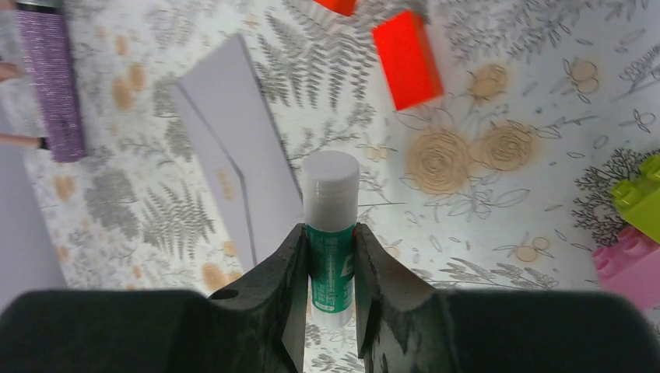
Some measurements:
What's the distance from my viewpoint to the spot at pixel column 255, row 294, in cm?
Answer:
Approximately 7.4 cm
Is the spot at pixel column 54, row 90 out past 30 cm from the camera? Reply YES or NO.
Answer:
YES
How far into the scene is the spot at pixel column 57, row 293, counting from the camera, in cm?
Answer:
Approximately 3.4 cm
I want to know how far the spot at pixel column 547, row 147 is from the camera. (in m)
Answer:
Approximately 0.186 m
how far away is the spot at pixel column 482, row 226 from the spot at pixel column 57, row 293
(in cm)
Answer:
Approximately 22.1 cm
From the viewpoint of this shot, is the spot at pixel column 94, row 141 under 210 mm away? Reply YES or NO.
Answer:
NO
